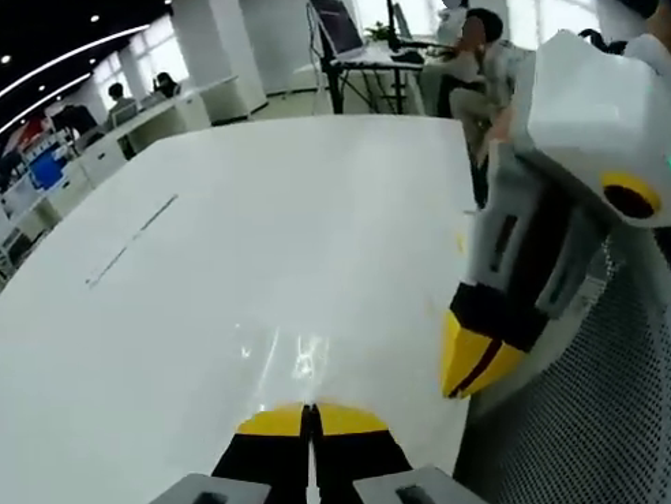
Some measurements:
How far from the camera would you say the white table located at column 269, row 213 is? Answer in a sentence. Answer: I'd estimate 0.441 meters.
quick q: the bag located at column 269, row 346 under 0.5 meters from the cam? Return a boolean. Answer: true
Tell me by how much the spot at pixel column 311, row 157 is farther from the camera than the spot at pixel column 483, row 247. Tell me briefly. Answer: Just about 0.452 meters.
